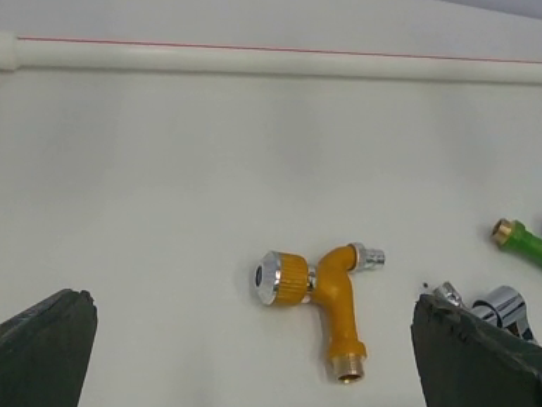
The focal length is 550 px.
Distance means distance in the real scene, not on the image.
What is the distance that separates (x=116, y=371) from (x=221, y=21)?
0.396m

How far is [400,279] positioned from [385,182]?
102 millimetres

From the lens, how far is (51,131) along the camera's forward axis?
45.4cm

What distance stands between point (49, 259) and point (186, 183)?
12.4 centimetres

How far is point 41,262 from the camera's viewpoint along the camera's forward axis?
0.380 metres

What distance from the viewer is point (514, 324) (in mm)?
426

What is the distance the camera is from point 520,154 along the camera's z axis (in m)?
0.575

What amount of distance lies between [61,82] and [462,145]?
38.8 centimetres

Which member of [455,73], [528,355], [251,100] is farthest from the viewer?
[455,73]

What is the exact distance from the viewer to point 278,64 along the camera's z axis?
22.35 inches

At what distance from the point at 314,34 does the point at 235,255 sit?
31.3 centimetres

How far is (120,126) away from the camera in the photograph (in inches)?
18.69

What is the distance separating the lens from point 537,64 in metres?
0.657

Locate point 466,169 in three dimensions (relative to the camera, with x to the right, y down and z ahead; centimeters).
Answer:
(19.0, -3.2, 54.2)

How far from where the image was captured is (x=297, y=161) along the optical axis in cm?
49.7

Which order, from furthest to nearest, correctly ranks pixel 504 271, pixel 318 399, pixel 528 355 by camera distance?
pixel 504 271, pixel 318 399, pixel 528 355

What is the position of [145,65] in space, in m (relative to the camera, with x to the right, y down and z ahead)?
(-0.118, -0.129, 0.527)

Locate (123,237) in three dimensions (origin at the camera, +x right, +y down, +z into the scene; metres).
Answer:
(-0.110, 0.025, 0.407)

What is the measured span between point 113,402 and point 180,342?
5.8 centimetres

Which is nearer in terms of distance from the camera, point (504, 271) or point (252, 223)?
point (252, 223)

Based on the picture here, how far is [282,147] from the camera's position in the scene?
503 mm

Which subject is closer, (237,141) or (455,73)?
(237,141)

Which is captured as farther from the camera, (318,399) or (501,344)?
(318,399)
